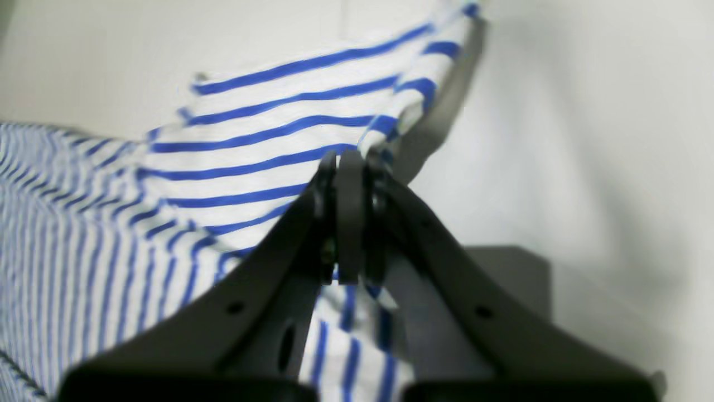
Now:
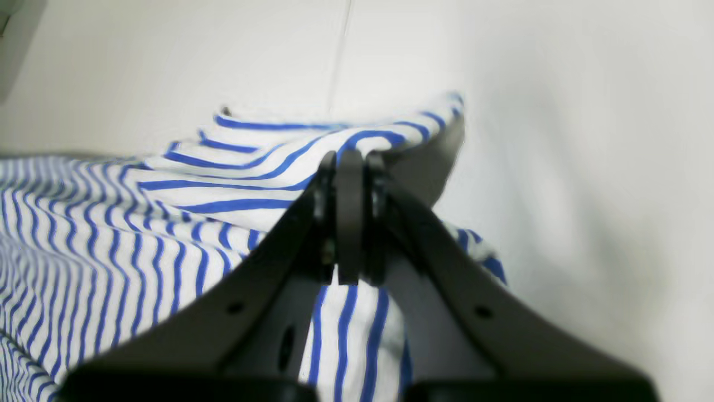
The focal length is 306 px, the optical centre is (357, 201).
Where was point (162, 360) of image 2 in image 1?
on the gripper
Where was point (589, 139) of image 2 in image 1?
[643, 170]
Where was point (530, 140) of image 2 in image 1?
[569, 169]
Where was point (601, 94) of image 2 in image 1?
[660, 112]
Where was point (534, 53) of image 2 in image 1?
[576, 56]
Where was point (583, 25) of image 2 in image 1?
[640, 19]
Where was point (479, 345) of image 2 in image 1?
on the gripper
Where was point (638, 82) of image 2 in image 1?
[709, 96]
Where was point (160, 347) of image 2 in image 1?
on the gripper
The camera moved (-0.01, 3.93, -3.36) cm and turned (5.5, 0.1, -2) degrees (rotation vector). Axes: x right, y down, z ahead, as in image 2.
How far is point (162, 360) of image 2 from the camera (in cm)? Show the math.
Same point in image 1: it moves with the camera, so can't triangulate
Depth ≈ 4.6 cm
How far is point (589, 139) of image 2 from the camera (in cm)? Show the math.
Same point in image 1: (643, 170)
Lens distortion: small
With the camera's turn undone = (643, 170) rotated by (-5.5, -0.1, 2) degrees = (641, 209)
Shift in y = 209 - 139 = 70 px
Pixels from centre = 209 - 201 = 8 px
Depth = (focal length * move down - pixels from centre * move ahead) / shift = (306 * 3.93 - 8 * (-3.36)) / 70 = (1202.58 - (-26.88)) / 70 = 1229.46 / 70 = 17.6 cm
